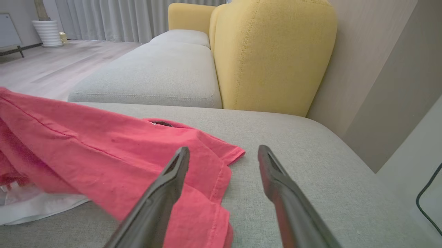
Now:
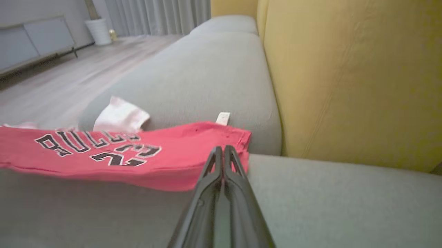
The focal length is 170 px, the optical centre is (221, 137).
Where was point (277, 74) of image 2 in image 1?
[220, 72]
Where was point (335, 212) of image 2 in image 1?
[234, 117]
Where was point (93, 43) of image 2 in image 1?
[40, 44]
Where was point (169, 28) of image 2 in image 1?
[125, 35]
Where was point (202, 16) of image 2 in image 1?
[160, 27]
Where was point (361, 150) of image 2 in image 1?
[260, 107]
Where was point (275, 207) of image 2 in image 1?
[208, 116]
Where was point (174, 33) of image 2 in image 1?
[131, 41]
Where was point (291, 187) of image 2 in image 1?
[217, 112]
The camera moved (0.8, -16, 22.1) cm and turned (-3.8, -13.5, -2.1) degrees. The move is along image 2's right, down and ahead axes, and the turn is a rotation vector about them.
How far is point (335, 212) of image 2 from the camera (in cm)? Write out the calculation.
Match in image 1: (234, 117)
Lens distortion: small
Without the rotation = (234, 117) rotated by (3.8, 13.5, 2.1) degrees = (277, 105)
Disparity in y = 105 − 212 = -107 px
Pixels from centre = 105 − 137 = -32 px
Depth = (focal length × move down − pixels from centre × move ahead) ÷ disparity = (170 × (-16) − (-32) × 22.1) ÷ (-107) = (-2720 − (-707.2)) ÷ (-107) = -2012.8 ÷ (-107) = 18.8 cm
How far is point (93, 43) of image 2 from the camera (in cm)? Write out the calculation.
Match in image 1: (40, 44)
Lens distortion: too large to triangulate
Estimated depth ≈ 280.9 cm
